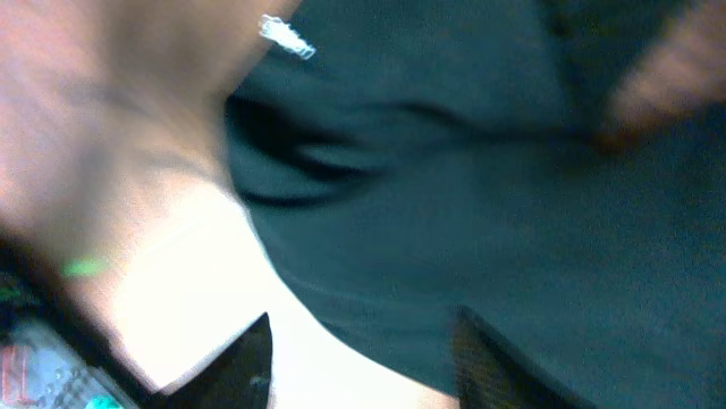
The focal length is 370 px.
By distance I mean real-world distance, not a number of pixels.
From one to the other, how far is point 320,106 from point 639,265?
22.2 centimetres

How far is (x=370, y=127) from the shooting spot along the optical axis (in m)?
0.241

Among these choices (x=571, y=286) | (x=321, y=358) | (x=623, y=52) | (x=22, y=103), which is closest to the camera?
(x=623, y=52)

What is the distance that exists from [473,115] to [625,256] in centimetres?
12.4

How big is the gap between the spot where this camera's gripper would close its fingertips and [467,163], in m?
0.165

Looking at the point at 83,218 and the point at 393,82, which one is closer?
the point at 393,82

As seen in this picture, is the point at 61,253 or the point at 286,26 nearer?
the point at 286,26

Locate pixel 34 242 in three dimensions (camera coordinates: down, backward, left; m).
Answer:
(0.037, -0.340, 0.303)

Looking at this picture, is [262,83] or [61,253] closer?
[262,83]

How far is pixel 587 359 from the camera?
0.235 metres

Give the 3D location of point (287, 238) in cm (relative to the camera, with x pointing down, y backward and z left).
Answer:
(2.6, -27.1, 5.3)

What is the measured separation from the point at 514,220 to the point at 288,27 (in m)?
0.196

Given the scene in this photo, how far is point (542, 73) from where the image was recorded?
21.5 centimetres

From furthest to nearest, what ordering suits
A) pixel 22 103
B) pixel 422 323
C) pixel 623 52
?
1. pixel 22 103
2. pixel 422 323
3. pixel 623 52

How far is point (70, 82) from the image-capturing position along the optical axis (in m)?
0.303

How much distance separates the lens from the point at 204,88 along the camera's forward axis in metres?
0.273

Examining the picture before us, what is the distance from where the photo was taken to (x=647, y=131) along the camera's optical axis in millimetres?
206

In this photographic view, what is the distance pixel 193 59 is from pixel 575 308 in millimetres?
315

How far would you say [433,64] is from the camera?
228 millimetres

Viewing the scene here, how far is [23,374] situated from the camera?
32.0 centimetres

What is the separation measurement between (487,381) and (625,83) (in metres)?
0.213

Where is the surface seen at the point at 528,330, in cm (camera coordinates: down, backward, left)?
(8.3, -24.1, -11.1)

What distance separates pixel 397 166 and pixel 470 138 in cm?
4.9

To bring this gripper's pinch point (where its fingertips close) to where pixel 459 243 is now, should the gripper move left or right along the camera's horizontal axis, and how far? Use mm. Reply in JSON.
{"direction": "right", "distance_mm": 66}

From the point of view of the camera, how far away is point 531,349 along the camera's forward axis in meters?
0.242

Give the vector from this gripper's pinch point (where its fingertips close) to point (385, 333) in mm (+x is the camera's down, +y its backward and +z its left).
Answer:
(58, -168, -18)

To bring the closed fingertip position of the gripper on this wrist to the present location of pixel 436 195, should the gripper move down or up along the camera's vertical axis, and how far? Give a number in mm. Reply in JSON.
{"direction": "up", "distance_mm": 39}
